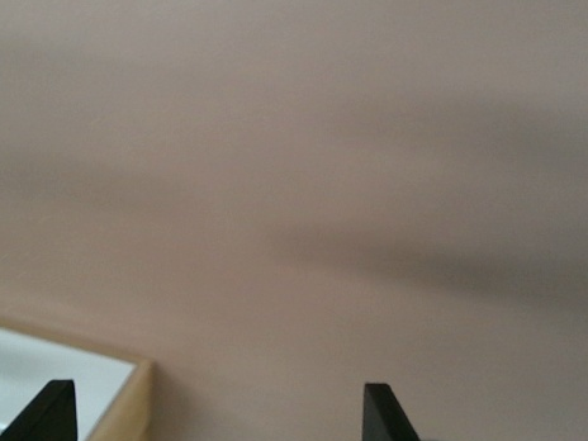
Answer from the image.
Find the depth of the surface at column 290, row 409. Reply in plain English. The picture puts the surface at column 290, row 409 at a depth of 44.2 cm.
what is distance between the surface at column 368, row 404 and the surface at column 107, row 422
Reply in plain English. The real-world distance between the surface at column 368, row 404 and the surface at column 107, row 422 is approximately 30.5 cm.
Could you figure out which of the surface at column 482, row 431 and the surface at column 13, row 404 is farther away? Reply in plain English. When the surface at column 482, row 431 and the surface at column 13, row 404 are compared by camera distance, the farther is the surface at column 482, row 431.
